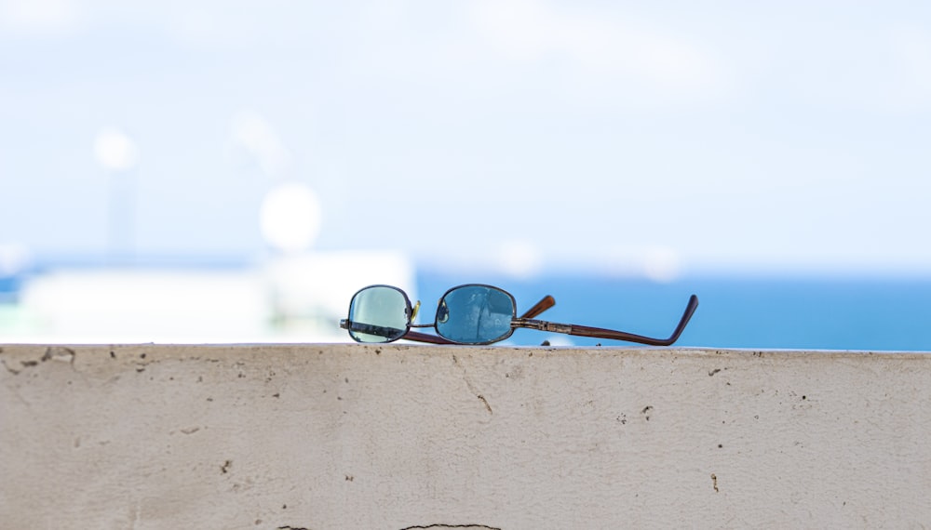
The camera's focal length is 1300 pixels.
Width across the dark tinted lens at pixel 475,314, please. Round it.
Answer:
Around 5cm.
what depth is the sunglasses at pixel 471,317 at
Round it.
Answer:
Around 81cm.
